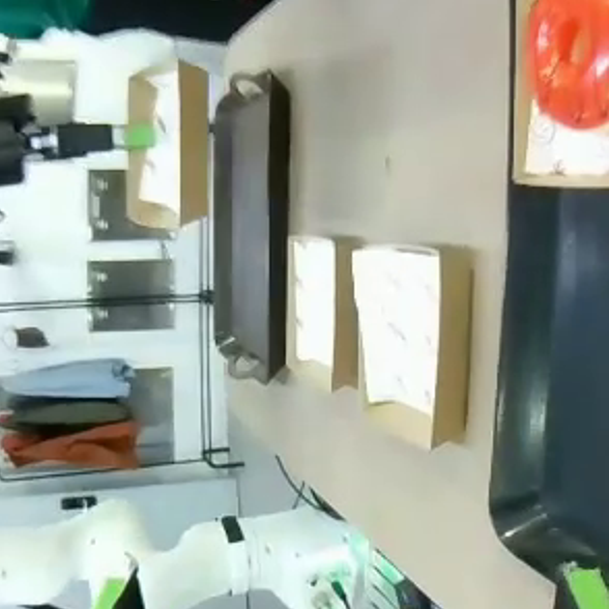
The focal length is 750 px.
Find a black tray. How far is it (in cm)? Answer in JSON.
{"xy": [264, 193], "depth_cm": 93.7}
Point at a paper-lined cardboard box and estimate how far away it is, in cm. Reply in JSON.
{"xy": [328, 313], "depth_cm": 75.3}
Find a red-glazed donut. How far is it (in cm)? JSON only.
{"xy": [595, 32], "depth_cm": 32.6}
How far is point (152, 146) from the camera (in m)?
0.651
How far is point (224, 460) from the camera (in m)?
4.662
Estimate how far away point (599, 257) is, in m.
0.392
